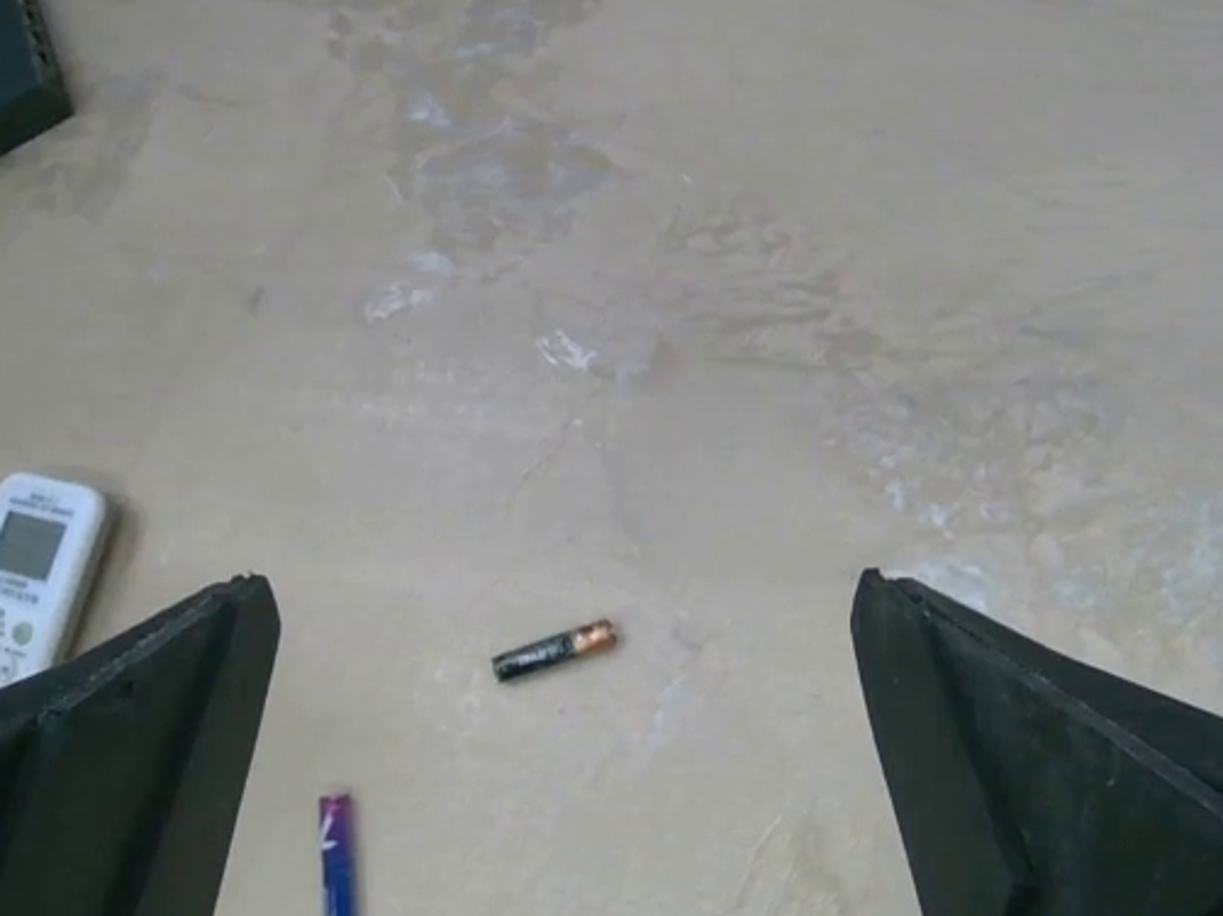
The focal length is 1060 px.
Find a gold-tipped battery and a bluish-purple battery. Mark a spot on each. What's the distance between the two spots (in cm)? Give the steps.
Gold-tipped battery: pixel (590, 639), depth ≈ 36.1 cm
Bluish-purple battery: pixel (339, 858), depth ≈ 35.7 cm
Gap across the image ≈ 11.3 cm
Depth gap = 36.1 - 35.7 = 0.4 cm
Distance = sqrt(gap across the image^2 + depth gap^2) = sqrt(11.3^2 + 0.4^2) = 11.3 cm
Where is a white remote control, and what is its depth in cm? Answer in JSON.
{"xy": [23, 590], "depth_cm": 40.0}
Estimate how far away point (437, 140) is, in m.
0.452
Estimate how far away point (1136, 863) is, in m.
0.078
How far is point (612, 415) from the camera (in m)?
0.393
